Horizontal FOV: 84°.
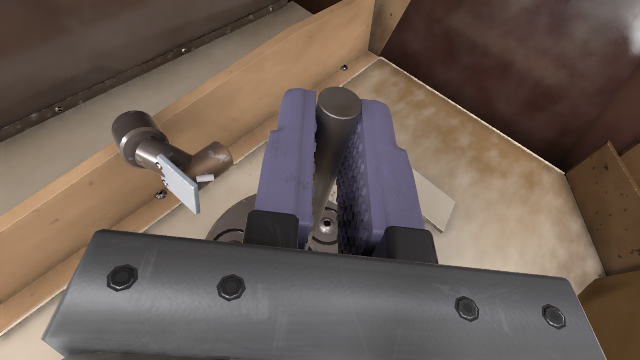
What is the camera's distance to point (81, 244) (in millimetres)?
306

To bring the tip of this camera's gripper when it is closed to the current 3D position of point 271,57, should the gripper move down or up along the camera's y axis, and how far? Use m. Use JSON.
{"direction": "up", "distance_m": 0.109}

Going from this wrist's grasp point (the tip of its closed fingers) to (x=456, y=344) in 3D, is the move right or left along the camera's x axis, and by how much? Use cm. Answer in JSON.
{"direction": "right", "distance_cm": 2.1}

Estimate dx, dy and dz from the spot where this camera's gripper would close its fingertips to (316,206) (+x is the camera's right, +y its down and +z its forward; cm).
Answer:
(-0.4, 2.7, 2.1)

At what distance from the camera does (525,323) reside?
0.07 metres

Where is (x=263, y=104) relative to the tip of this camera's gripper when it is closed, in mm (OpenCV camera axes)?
(-66, -69, 270)

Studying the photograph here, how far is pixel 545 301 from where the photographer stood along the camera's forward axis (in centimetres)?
7.0

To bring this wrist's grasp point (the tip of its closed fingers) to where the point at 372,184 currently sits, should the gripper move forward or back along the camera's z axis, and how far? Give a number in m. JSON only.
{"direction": "back", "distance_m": 0.038}

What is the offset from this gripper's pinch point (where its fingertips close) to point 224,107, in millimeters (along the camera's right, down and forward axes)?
(-97, -55, 221)

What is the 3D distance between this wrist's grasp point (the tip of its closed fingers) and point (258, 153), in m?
0.28

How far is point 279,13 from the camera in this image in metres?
0.55

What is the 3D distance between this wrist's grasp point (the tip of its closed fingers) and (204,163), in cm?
13.0

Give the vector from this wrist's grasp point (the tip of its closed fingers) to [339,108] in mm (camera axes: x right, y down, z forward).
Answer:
(3, -6, -22)

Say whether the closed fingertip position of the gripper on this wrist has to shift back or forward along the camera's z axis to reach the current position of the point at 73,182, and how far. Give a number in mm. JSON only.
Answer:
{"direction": "forward", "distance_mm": 137}

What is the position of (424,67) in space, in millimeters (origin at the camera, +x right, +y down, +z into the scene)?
(199, -214, 681)

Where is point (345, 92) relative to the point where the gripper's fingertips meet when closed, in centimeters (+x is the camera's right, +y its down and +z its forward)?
(0.5, -1.2, -1.7)

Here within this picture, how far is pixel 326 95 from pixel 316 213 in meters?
0.06

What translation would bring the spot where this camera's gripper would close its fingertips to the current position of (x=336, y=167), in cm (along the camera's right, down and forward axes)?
(0.3, 1.1, 0.0)
